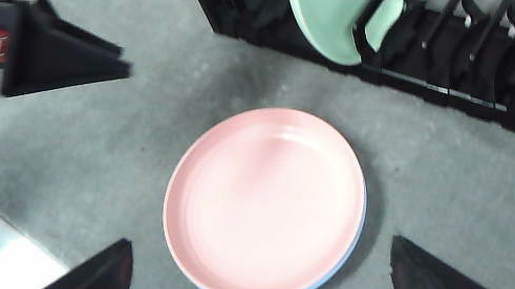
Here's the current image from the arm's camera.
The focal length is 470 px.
Seen from the wrist camera, the pink plate at (265,199) is offset from the fingertips by 0.5 centimetres right.
From the fingertips, the distance to the black rack at (477,63) comes to 39.0 centimetres.
Ignoring sideways offset, the pink plate at (265,199) is ahead of the fingertips along the gripper's pointing direction by 32.3 centimetres.
